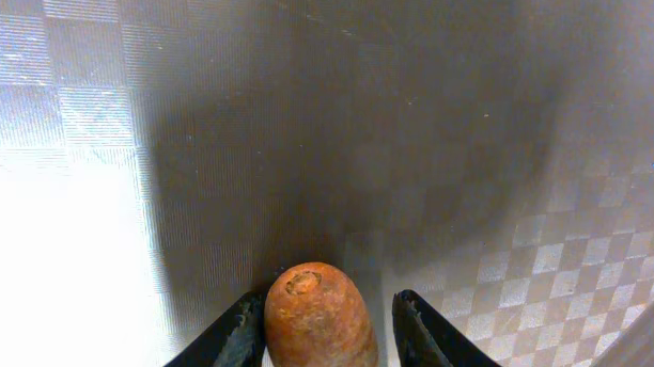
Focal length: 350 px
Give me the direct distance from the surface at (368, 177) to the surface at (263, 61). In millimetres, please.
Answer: 40 millimetres
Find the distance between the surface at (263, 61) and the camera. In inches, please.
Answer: 3.1 inches
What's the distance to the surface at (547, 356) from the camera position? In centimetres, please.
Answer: 14.7 centimetres
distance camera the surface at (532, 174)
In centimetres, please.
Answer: 11.4 centimetres
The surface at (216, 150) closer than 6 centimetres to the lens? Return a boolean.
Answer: False
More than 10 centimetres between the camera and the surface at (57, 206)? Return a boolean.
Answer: False
